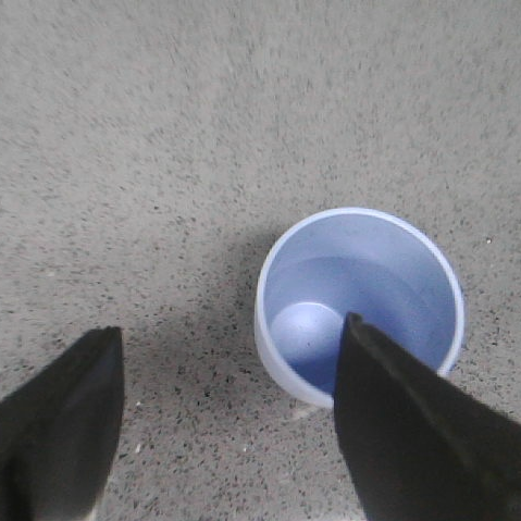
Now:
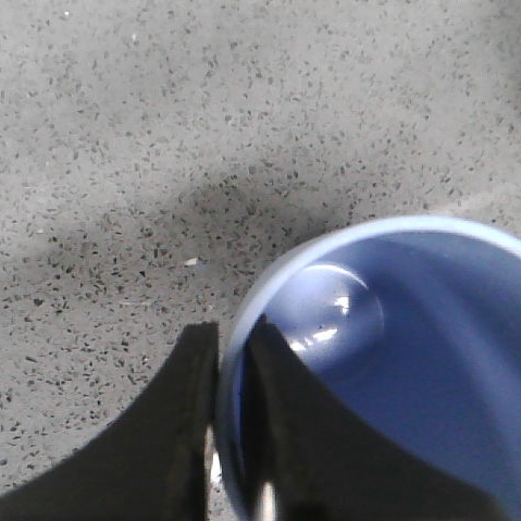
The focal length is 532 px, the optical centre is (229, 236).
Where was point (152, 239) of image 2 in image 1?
[460, 214]
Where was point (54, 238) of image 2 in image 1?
[400, 197]
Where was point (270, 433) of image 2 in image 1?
on the gripper
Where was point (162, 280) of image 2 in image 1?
[463, 239]
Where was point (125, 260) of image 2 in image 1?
[441, 221]
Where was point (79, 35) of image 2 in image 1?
[436, 94]
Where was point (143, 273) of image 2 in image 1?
[451, 232]
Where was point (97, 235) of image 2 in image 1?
[426, 202]
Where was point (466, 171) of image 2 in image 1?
out of view
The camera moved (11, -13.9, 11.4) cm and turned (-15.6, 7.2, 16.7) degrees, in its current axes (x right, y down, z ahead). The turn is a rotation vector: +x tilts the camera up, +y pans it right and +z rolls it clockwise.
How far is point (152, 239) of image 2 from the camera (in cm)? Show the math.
In image 1: (460, 214)
Lens distortion: small
Without the rotation = (460, 214) rotated by (15.6, -7.2, -16.7) degrees = (360, 11)
Disparity in y = 11 - 239 = -228 px
Pixels from centre = 11 - 236 = -225 px
Depth = (focal length * move down - pixels from centre * move ahead) / disparity = (532 * (-13.9) - (-225) * 11.4) / (-228) = (-7394.8 - (-2565)) / (-228) = -4829.8 / (-228) = 21.2 cm
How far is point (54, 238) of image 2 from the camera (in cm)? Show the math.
In image 1: (400, 197)
Lens distortion: small
Without the rotation = (400, 197) rotated by (15.6, -7.2, -16.7) degrees = (298, 9)
Disparity in x = 298 - 54 = 244 px
Pixels from centre = 298 - 229 = 69 px
Depth = (focal length * move right - pixels from centre * move ahead) / disparity = (532 * 11 - 69 * 11.4) / 244 = (5852 - 786.6) / 244 = 5065.4 / 244 = 20.8 cm
